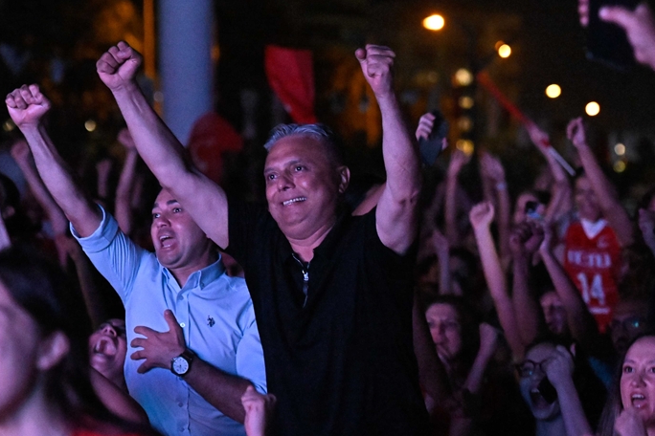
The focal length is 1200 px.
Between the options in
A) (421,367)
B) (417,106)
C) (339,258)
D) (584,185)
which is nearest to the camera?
(339,258)

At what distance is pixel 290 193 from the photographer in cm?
393

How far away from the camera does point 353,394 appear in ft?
12.4

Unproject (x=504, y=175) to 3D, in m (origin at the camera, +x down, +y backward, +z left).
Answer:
(-0.30, -8.39, -1.24)

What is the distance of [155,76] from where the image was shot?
61.1 metres

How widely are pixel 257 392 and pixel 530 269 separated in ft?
12.2

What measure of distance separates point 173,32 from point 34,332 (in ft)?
29.2

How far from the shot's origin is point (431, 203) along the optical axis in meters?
10.8

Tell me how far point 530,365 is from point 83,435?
10.3ft

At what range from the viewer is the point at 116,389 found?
349 cm

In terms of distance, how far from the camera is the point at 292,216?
3938 mm

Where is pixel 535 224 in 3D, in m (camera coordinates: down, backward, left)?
(0.03, -6.61, -1.15)

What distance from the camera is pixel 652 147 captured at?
89.6 ft

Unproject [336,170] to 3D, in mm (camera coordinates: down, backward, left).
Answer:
(-159, -4026, -31)

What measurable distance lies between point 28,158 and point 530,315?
344cm

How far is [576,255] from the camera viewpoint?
320 inches

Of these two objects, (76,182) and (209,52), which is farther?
(209,52)

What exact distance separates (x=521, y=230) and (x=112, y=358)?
2850 millimetres

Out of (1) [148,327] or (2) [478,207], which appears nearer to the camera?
(1) [148,327]

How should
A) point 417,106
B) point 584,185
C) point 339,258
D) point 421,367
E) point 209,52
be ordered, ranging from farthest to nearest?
1. point 417,106
2. point 209,52
3. point 584,185
4. point 421,367
5. point 339,258

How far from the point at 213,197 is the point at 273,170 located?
305 mm

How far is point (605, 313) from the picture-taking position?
778cm

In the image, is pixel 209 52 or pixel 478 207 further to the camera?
pixel 209 52
